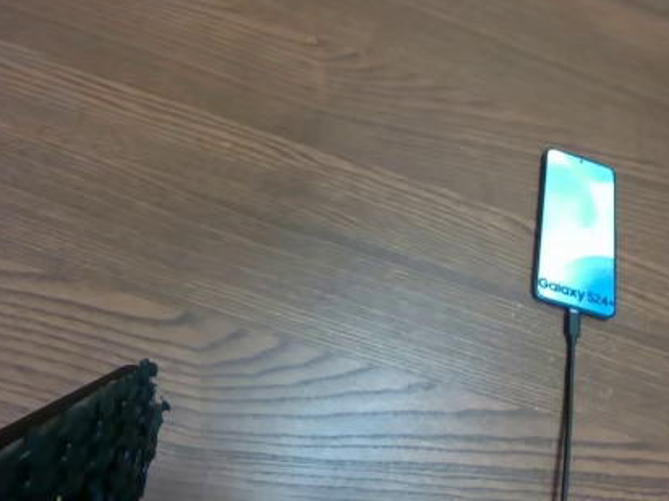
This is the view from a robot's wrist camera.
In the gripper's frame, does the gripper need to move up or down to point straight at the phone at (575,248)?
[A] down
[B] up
A

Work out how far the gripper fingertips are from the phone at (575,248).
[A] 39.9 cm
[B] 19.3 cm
A

